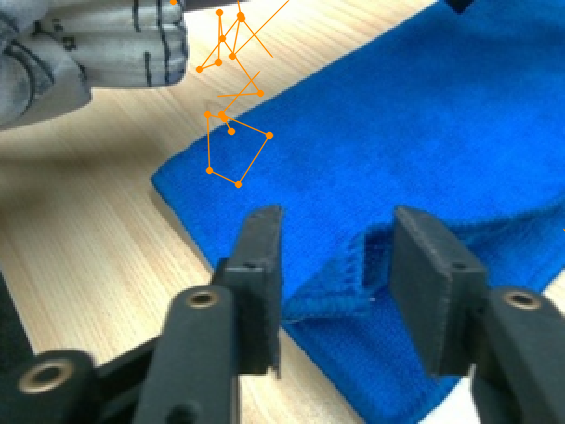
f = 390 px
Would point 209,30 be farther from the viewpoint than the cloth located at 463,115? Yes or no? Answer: Yes.
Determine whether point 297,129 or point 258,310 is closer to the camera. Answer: Point 258,310.
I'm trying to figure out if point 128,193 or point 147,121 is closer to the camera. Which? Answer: Point 128,193 sits closer.
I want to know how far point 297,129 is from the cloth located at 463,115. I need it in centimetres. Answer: About 8.6 centimeters, straight-line.
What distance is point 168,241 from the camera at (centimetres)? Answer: Looks like 17.6 centimeters.
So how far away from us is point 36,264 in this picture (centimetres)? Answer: It's roughly 17.9 centimeters from the lens.
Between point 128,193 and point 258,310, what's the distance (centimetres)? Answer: Around 14.5 centimeters.
